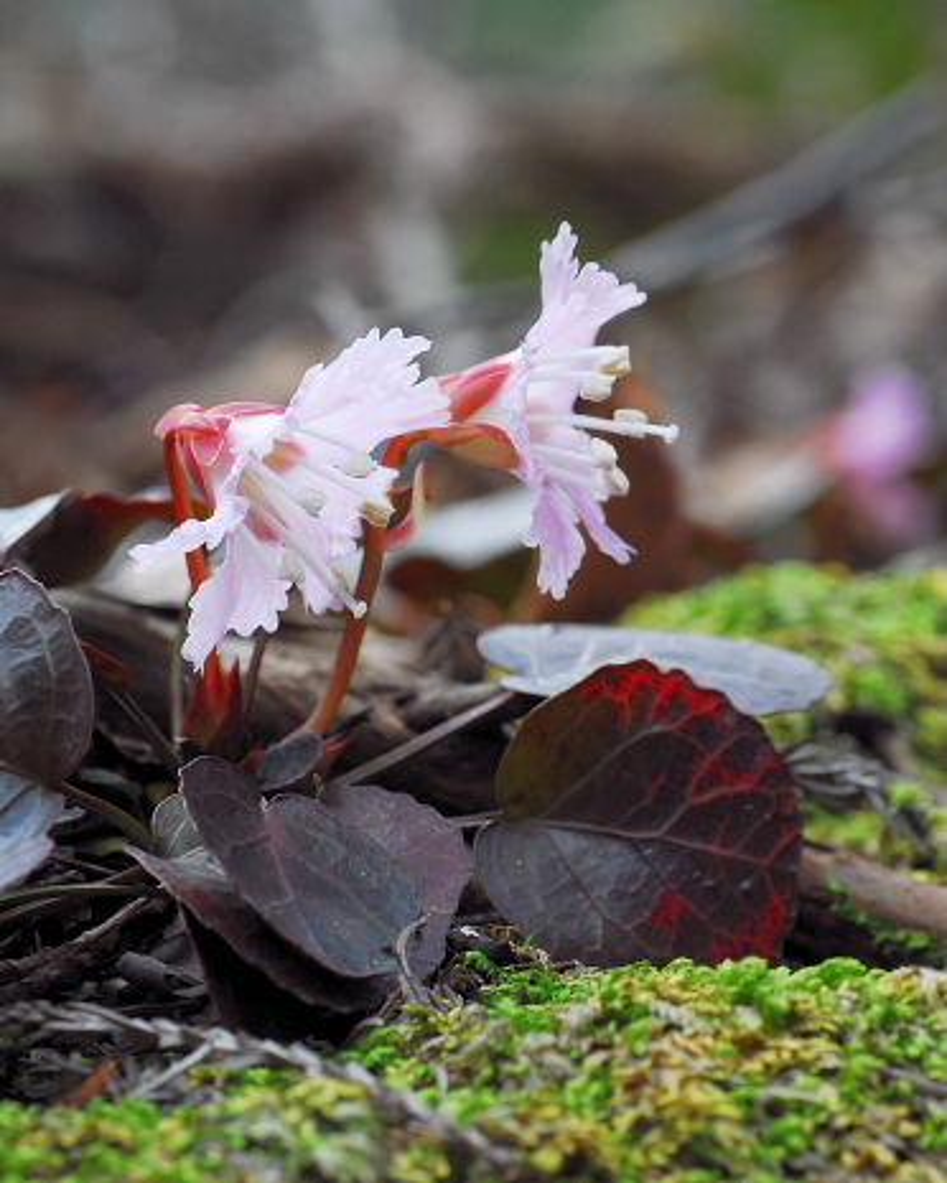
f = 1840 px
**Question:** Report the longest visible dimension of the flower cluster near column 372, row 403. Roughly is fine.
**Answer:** About 40 mm

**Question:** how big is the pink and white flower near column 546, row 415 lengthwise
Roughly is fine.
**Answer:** About 29 mm

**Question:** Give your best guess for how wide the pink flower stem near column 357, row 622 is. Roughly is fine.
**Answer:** About 2 mm

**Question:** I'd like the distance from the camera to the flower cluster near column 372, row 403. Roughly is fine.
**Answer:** About 136 mm

